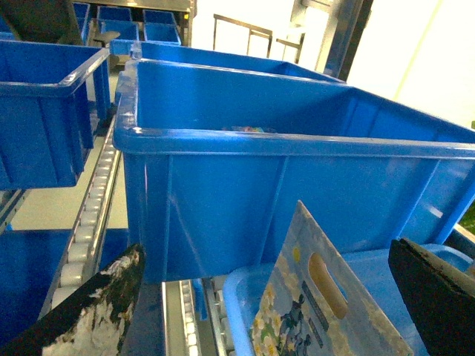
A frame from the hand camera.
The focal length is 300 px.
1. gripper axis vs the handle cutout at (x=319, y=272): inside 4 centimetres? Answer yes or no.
no
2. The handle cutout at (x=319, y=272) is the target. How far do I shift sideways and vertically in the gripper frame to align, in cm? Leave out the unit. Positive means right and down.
3.8, 7.3
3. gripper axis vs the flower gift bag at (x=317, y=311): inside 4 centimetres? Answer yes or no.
no
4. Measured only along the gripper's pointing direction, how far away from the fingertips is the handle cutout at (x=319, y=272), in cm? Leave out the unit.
5.9
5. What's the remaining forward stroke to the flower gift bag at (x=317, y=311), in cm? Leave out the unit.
4.7
